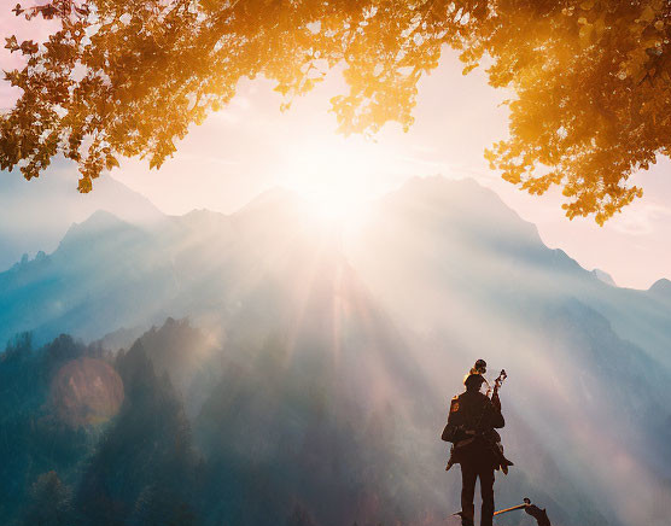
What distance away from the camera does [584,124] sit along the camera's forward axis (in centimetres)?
477

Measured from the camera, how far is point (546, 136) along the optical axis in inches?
191

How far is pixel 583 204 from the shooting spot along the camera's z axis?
5.59 m

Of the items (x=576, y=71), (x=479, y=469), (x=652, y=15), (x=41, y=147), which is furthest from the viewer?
(x=479, y=469)

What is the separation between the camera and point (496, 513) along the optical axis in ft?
24.0

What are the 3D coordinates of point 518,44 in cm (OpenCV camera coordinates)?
(153, -176, 393)

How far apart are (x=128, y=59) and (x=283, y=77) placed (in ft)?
4.19

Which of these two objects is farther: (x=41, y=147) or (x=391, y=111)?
(x=391, y=111)

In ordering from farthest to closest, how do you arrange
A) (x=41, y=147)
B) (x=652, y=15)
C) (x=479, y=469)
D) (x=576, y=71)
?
(x=479, y=469) → (x=576, y=71) → (x=41, y=147) → (x=652, y=15)

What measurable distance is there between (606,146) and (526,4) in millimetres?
2131

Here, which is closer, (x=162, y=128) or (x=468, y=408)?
(x=162, y=128)

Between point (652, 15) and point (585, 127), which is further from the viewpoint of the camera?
point (585, 127)

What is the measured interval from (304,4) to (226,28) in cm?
70

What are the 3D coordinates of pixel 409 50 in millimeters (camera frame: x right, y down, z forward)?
(771, -2005, 4771)

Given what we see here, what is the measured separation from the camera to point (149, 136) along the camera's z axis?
178 inches

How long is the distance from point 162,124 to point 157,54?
1.87 ft

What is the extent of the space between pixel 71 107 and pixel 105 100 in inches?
9.6

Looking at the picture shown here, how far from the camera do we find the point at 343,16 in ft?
13.7

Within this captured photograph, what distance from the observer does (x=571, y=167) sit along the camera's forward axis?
545 centimetres

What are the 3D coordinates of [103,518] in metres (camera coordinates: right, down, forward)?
(-36.20, 41.24, 77.85)

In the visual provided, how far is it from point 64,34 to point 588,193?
17.6ft

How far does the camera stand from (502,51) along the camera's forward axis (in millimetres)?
4327

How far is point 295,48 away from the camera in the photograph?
4664 mm
